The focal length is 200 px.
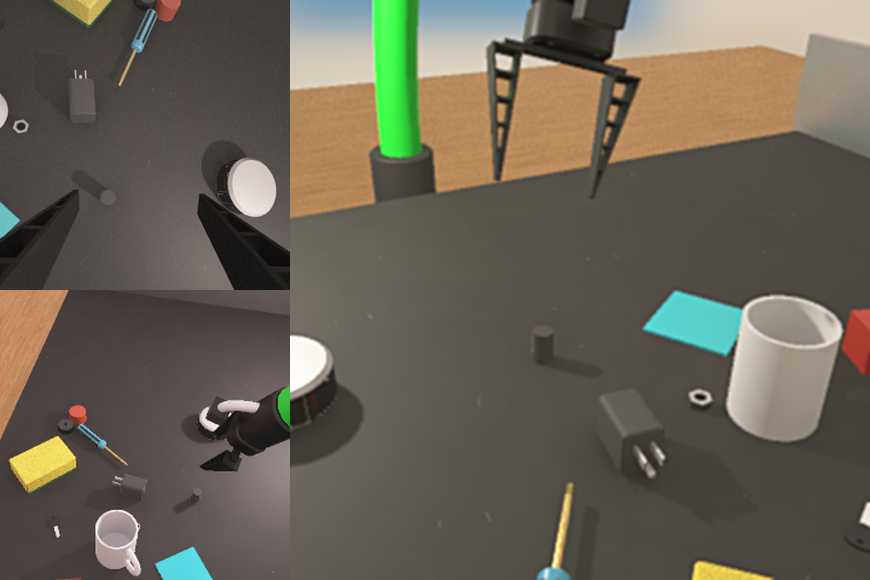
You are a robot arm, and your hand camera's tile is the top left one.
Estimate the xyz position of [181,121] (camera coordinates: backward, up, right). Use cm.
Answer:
(-31.8, 3.8, 5.9)

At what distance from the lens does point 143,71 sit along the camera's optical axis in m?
0.315

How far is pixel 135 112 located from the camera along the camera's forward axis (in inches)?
11.70

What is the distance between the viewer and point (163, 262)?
26.7 cm

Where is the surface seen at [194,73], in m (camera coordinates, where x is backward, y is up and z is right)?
(-0.345, 0.123, 0.085)

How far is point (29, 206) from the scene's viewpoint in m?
0.231

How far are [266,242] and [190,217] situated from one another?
23.2 centimetres

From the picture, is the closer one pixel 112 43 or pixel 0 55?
pixel 0 55

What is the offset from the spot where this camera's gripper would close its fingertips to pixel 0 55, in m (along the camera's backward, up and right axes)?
(-0.140, 0.154, -0.189)

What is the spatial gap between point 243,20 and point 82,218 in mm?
471

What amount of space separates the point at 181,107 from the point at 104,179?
16.8 cm

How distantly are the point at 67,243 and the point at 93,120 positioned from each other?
159mm

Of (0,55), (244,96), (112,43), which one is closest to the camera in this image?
(0,55)

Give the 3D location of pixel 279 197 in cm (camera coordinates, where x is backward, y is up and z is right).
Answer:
(-34.8, -8.9, 22.9)

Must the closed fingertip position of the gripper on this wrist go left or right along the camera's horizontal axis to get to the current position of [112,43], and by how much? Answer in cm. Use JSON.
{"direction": "left", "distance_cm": 4.7}

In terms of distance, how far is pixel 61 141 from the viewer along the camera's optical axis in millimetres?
256

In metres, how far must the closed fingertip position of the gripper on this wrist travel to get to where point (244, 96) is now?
0.336

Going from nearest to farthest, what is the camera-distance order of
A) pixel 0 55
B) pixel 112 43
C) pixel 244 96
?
pixel 0 55
pixel 112 43
pixel 244 96

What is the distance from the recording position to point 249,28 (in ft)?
1.338

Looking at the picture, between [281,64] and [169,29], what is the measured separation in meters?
0.249

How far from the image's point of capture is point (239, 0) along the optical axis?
0.416m

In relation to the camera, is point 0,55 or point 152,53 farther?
point 152,53

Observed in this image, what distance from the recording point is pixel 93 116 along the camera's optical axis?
24.7cm

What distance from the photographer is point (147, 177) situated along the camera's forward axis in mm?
283

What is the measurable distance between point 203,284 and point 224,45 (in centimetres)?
40.0
